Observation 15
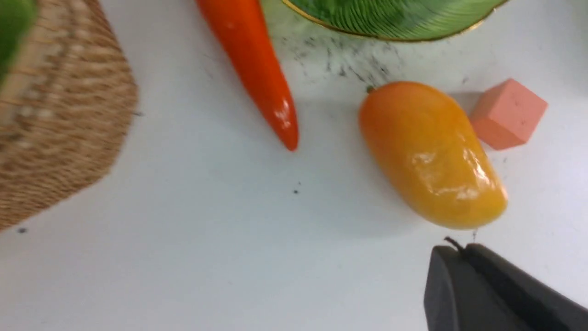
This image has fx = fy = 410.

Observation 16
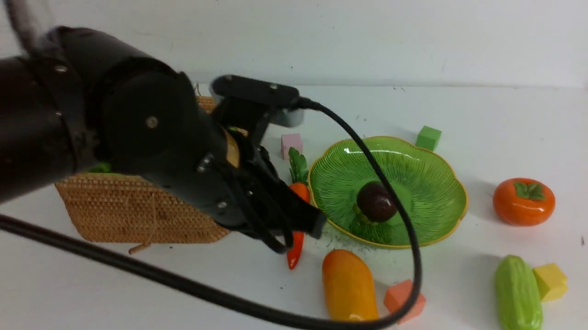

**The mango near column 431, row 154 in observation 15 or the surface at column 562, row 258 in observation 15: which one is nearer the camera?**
The mango near column 431, row 154 in observation 15

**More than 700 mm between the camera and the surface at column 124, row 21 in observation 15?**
No

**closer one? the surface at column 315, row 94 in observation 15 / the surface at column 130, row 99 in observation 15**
The surface at column 130, row 99 in observation 15

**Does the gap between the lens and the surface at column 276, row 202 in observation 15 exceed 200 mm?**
Yes

